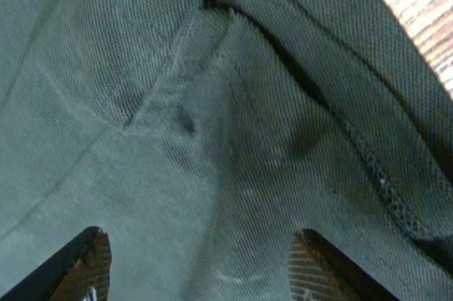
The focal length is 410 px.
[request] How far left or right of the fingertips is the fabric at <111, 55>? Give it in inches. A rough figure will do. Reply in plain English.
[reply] The horizontal offset in the image from the tool tip to the fabric at <111, 55> is 1in to the left.
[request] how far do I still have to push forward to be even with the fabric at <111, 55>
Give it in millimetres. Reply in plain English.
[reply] The forward distance from the fingertips along the tool axis to the fabric at <111, 55> is 48mm.
